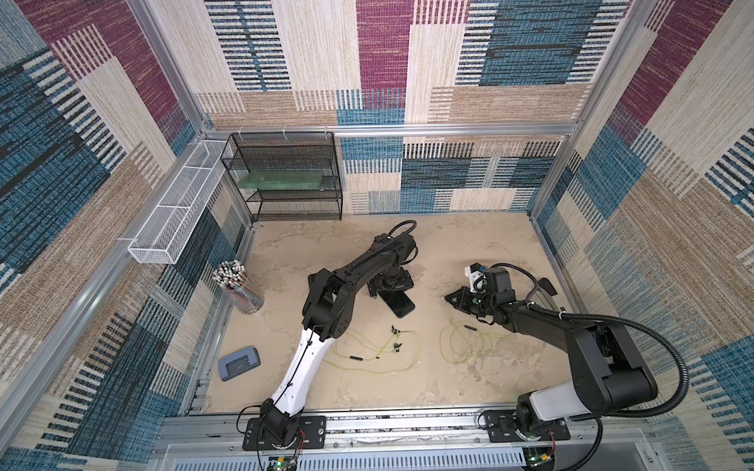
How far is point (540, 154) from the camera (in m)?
1.06
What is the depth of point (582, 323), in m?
0.52
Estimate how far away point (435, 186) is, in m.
1.18
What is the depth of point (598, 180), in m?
0.90
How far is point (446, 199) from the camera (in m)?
1.23
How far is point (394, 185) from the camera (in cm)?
116.8
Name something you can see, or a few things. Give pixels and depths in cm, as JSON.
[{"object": "green board on shelf", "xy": [259, 179], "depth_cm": 99.6}, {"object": "black wire mesh shelf", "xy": [288, 175], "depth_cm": 110.2}, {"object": "blue grey stapler", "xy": [245, 358], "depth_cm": 84.8}, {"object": "cup of coloured pencils", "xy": [247, 298], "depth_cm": 91.2}]
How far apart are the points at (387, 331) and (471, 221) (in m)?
0.58
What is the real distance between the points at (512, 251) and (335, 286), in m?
0.76
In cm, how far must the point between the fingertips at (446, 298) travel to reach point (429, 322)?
9.2
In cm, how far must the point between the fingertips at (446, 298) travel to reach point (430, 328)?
10.7
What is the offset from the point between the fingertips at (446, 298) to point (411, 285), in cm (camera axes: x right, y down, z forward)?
-10.9, -3.7, 0.7
